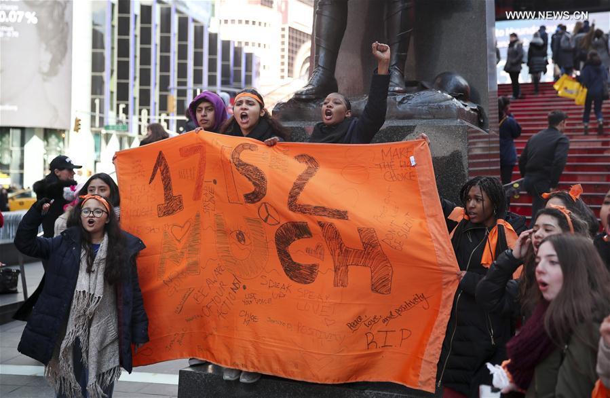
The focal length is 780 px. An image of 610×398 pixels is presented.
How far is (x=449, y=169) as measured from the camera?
6.14 meters

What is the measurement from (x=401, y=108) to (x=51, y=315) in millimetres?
3339

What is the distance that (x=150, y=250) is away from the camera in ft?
18.3

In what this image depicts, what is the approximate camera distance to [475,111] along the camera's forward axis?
24.1ft

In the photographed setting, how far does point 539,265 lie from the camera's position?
3006 mm

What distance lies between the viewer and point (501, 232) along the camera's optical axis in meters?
4.46

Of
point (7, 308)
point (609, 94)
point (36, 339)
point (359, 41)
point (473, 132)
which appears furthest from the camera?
point (609, 94)

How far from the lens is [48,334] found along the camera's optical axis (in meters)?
4.94

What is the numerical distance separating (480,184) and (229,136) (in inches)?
70.7

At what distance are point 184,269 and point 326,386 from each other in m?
1.25

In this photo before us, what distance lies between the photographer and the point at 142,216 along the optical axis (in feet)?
18.7

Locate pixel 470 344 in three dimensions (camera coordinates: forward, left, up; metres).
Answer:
(4.38, -0.93, -0.81)

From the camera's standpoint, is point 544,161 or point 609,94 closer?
point 544,161

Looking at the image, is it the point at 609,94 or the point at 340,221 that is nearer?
the point at 340,221

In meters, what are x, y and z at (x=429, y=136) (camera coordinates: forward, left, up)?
(6.31, -1.01, 0.51)

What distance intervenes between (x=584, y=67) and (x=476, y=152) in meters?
10.4

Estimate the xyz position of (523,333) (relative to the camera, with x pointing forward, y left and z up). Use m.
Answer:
(3.04, -0.85, -0.52)

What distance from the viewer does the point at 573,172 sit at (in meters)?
13.3

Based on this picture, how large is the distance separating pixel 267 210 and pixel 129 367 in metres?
1.36

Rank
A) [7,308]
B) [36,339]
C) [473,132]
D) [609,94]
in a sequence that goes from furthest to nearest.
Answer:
[609,94], [7,308], [473,132], [36,339]

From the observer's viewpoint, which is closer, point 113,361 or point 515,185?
point 113,361

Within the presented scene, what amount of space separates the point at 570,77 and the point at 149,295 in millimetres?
15855

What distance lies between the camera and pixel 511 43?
21.0 metres
